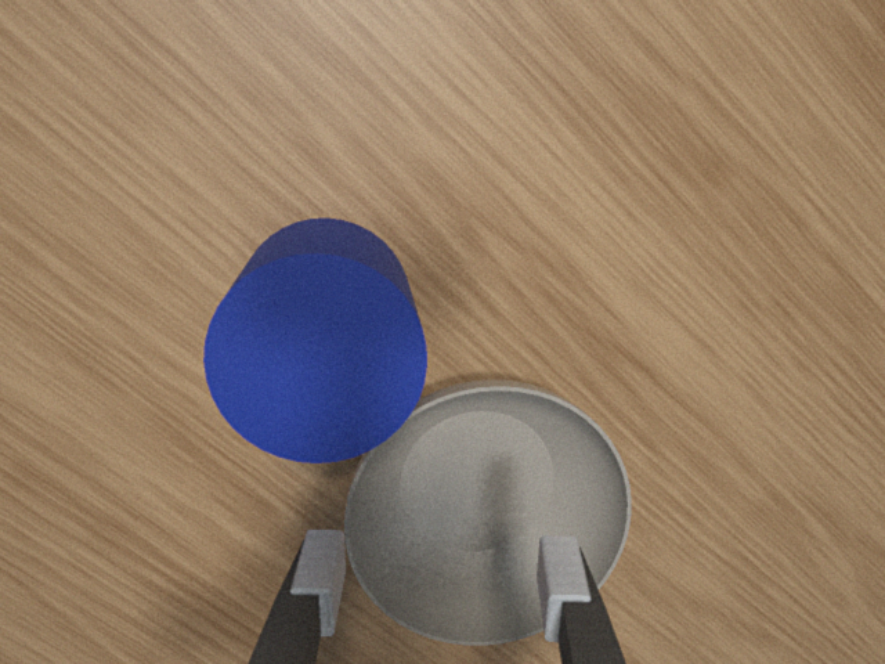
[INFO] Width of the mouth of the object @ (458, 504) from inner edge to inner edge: 0.082 m
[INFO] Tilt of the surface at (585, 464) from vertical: 45 deg
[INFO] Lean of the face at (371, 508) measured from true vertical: 44 deg
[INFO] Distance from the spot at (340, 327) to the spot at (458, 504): 0.097 m
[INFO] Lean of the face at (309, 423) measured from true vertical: 90 deg
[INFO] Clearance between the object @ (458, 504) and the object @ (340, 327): 0.008 m
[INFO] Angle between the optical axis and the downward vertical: 18 deg
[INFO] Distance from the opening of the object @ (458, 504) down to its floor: 0.024 m
